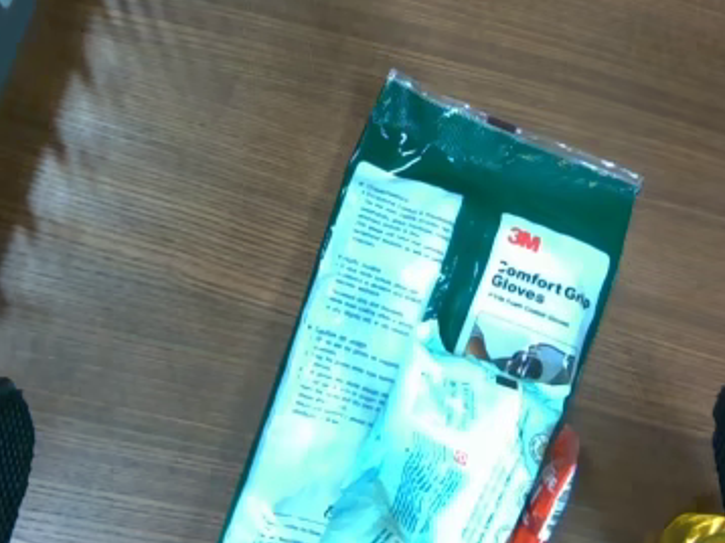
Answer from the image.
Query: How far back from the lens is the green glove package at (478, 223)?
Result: 30 centimeters
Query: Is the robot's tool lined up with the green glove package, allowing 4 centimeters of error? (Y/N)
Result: N
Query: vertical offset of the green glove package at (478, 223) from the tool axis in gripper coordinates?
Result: 8 centimeters down
